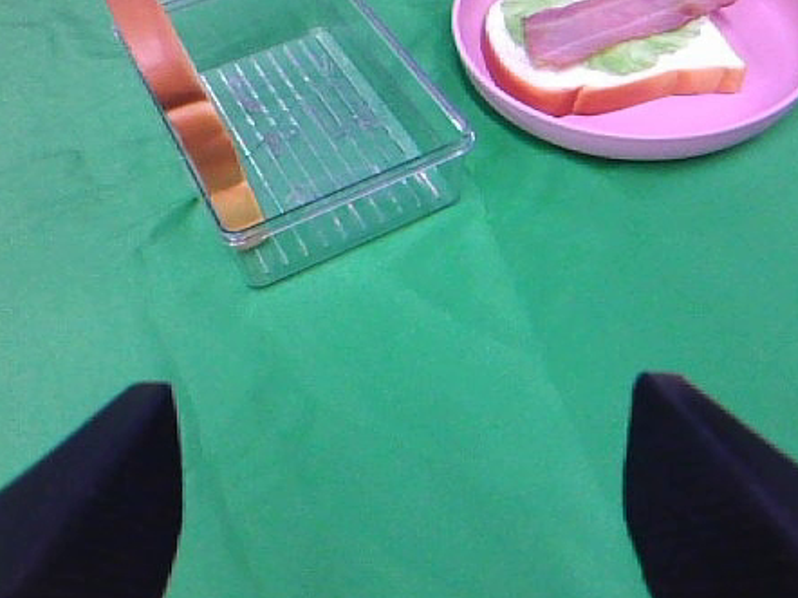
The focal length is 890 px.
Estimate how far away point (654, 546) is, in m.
0.111
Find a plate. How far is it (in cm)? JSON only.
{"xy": [773, 28], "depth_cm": 53.3}
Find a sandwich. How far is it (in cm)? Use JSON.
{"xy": [605, 29], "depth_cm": 50.1}
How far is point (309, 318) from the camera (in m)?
0.429
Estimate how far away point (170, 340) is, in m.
0.425
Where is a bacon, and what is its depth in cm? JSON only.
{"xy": [566, 37], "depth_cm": 50.1}
